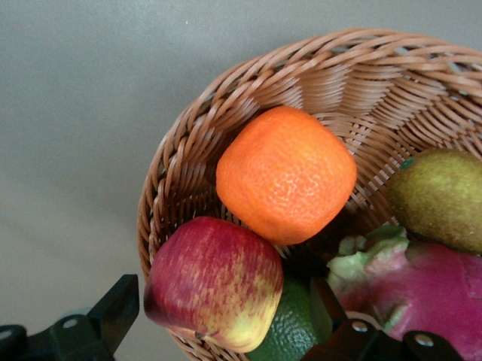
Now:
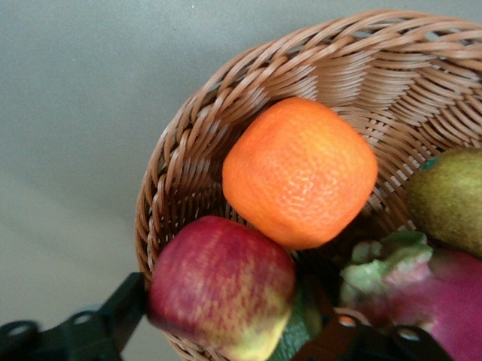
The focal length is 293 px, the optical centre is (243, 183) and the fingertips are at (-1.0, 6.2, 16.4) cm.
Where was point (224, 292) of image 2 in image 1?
[218, 280]
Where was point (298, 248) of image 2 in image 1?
[284, 243]
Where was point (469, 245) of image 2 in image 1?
[444, 237]
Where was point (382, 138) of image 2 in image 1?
[364, 140]
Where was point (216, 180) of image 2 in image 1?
[212, 183]
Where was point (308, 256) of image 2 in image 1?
[299, 252]
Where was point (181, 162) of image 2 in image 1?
[179, 166]
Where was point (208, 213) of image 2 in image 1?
[204, 214]
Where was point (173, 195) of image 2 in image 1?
[172, 198]
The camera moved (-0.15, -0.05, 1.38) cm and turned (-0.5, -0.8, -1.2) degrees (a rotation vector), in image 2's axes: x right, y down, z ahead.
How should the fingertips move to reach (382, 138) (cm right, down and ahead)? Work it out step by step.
Match in image 1: (364, 140)
Lens distortion: small
With the camera's turn undone = (364, 140) rotated by (0.5, 0.8, 1.2) degrees = (370, 140)
Shift in x = 370 - 382 = -12 px
Pixels from centre = 370 - 243 = 127 px
Depth = (focal length · move right - pixels from centre · move ahead) / shift = (293 · (-0.15) - 127 · 1.38) / (-12) = (-43.95 - 175.26) / (-12) = -219.21 / (-12) = 18.3 cm
Right of the camera = (x - centre x) · depth / focal length = (382 - 243) · 18.3 / 293 = 8.7 cm
Down from the camera = (y - centre y) · depth / focal length = (138 - 183) · 18.3 / 293 = -2.8 cm
Offset = (right, down, depth) - fingertips = (8.7, -2.8, 18.3) - (-1.0, 6.2, 16.4) = (9.7, -9.0, 1.9) cm
Would closing now pinch that exact spot? no
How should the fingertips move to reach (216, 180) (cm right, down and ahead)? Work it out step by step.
Match in image 1: (212, 183)
Lens distortion: small
With the camera's turn undone = (212, 183) rotated by (0.5, 0.8, 1.2) degrees = (216, 180)
Shift in x = 216 - 216 = 0 px, too small to triangulate
Depth by eye ≈ 18.3 cm
Right of the camera = (x - centre x) · depth / focal length = (216 - 243) · 18.3 / 293 = -1.7 cm
Down from the camera = (y - centre y) · depth / focal length = (180 - 183) · 18.3 / 293 = -0.2 cm
Offset = (right, down, depth) - fingertips = (-1.7, -0.2, 18.3) - (-1.0, 6.2, 16.4) = (-0.7, -6.4, 1.9) cm
Would closing now pinch that exact spot? no
